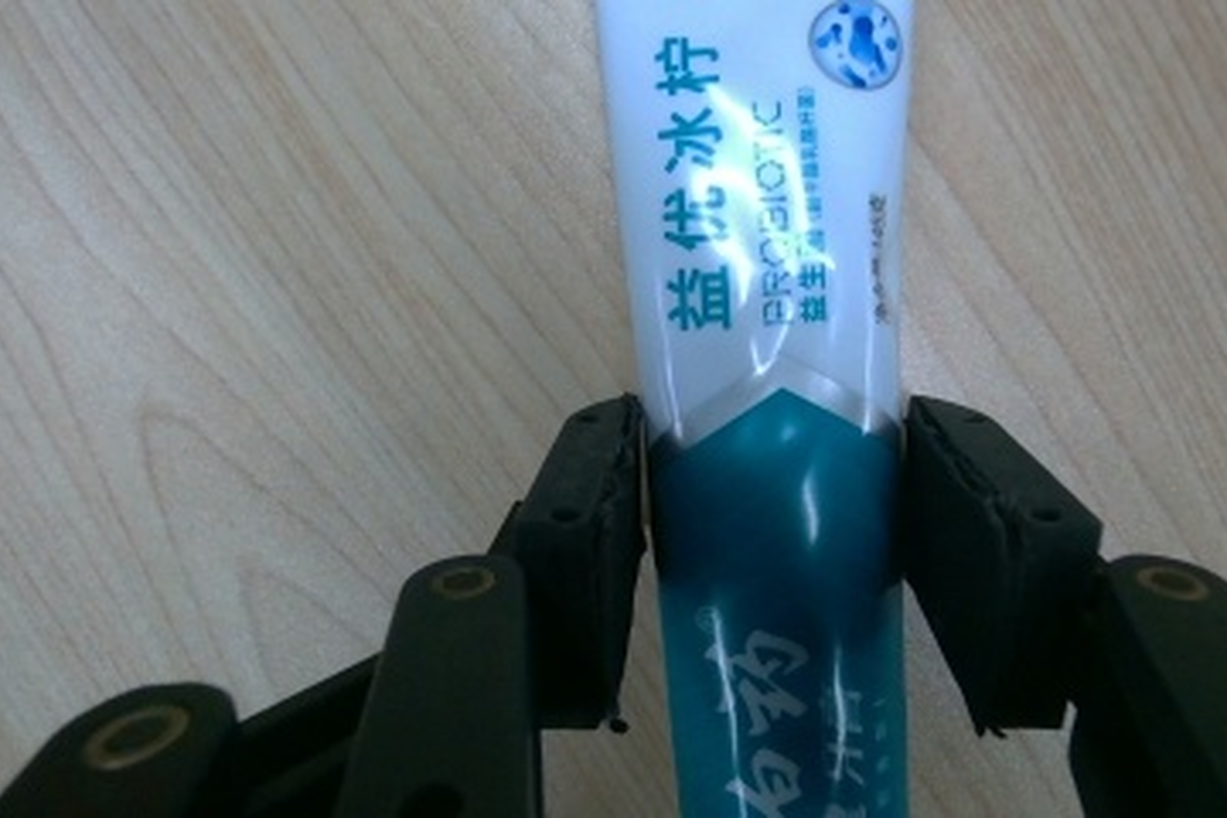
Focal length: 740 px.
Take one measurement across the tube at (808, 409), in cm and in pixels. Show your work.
Actual size ≈ 2.8 cm
Opposite edges: (649, 409), (898, 409)
Apparent size = 898 − 649 = 249 px
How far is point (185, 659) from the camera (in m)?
0.115
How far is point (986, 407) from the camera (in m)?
0.113
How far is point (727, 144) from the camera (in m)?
0.093
